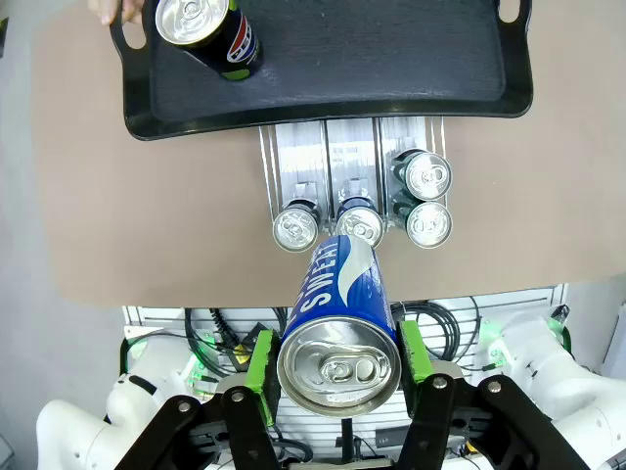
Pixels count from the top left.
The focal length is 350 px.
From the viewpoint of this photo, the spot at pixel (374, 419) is 78.0 cm away.
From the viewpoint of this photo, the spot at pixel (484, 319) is 69.7 cm away.
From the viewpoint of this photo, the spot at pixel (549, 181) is 47.7 cm away.
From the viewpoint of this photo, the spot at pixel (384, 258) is 52.9 cm away.
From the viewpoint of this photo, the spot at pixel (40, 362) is 178.9 cm away.
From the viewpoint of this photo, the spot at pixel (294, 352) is 12.9 cm away.
